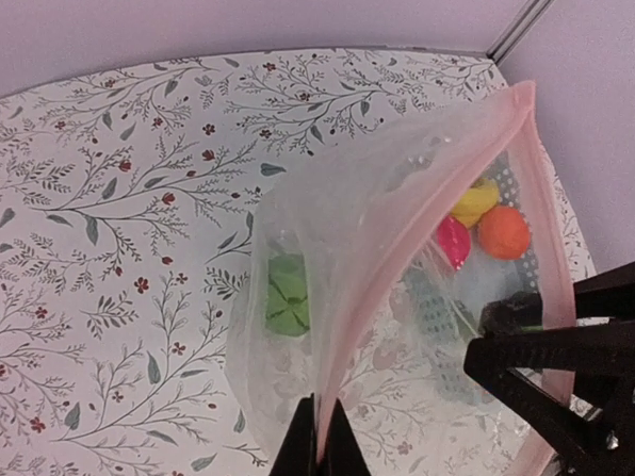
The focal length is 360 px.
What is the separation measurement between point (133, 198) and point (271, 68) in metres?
0.275

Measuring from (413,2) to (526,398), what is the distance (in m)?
0.609

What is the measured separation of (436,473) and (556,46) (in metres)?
0.770

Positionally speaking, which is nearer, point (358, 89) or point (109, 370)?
point (109, 370)

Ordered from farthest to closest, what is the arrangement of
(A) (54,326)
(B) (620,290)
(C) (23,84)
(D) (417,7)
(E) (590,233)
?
(E) (590,233)
(D) (417,7)
(C) (23,84)
(A) (54,326)
(B) (620,290)

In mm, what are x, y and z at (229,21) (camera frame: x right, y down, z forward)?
(-127, -309, 447)

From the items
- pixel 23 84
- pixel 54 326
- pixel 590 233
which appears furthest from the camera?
pixel 590 233

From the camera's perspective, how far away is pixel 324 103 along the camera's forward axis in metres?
0.497

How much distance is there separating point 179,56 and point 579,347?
570 millimetres

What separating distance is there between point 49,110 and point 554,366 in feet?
1.907

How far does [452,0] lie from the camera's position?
1.688 ft

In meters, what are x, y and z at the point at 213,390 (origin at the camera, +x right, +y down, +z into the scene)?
(-0.107, 0.158, 0.343)

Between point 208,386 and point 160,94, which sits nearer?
point 208,386

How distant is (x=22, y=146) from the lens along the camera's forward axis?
0.365 m

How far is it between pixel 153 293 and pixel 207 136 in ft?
0.673

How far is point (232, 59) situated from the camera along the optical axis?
1.597ft

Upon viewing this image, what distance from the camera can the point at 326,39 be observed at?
54.2 cm

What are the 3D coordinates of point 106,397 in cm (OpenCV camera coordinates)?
(-22.0, 16.8, 31.0)

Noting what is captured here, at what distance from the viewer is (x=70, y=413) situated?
11.53 inches

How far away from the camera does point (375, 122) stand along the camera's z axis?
507mm

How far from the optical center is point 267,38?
1.645 ft

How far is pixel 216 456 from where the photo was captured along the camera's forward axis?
320 mm

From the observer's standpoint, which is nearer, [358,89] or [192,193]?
[192,193]
